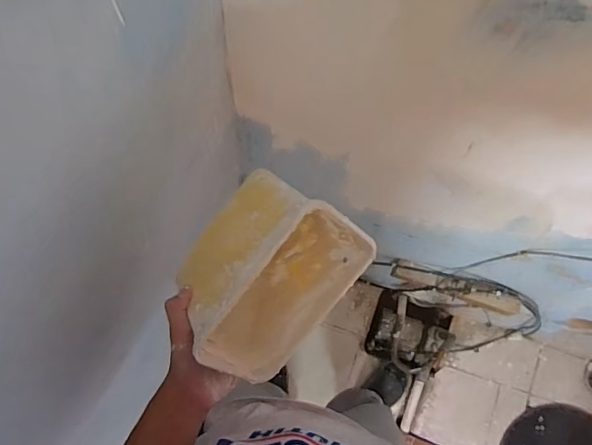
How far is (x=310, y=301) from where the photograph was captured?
494 millimetres

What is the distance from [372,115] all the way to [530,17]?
262 millimetres

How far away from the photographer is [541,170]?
67.6cm

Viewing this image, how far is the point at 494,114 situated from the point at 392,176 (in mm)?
263

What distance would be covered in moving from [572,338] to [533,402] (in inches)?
10.30

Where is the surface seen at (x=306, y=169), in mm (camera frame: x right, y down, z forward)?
(17, -98, 905)

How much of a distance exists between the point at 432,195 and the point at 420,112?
252 millimetres

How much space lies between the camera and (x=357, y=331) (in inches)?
62.45

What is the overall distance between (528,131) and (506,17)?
186 millimetres

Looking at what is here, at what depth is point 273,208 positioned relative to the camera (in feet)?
1.512

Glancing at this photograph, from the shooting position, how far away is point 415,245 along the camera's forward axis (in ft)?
3.683

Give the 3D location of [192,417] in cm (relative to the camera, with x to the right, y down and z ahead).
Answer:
(-11.2, 21.1, 45.9)

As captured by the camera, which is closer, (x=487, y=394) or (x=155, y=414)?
(x=155, y=414)

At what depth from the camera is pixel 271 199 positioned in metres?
0.466

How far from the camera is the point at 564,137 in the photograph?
60.3 centimetres

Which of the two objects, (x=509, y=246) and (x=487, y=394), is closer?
(x=509, y=246)

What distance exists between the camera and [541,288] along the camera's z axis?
4.332ft

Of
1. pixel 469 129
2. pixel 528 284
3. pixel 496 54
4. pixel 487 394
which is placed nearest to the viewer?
pixel 496 54

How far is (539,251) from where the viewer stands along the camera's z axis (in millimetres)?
956

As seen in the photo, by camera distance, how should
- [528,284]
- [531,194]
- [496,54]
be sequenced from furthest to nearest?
[528,284]
[531,194]
[496,54]

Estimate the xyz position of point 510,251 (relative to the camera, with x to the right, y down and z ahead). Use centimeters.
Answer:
(44.9, 6.8, 98.8)

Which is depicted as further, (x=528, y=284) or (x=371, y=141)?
(x=528, y=284)

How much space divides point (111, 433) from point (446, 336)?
1193 mm
